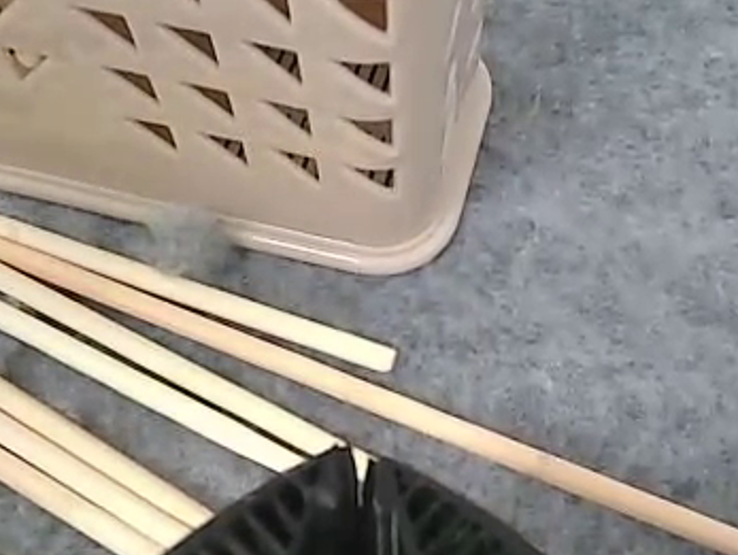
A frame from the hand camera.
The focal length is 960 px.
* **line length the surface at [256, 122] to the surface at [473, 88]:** 6.5 cm
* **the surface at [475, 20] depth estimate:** 20.1 cm
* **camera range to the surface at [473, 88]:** 22.6 cm
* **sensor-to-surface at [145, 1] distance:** 16.0 cm
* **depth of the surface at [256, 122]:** 18.2 cm
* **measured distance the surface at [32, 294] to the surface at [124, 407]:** 3.4 cm
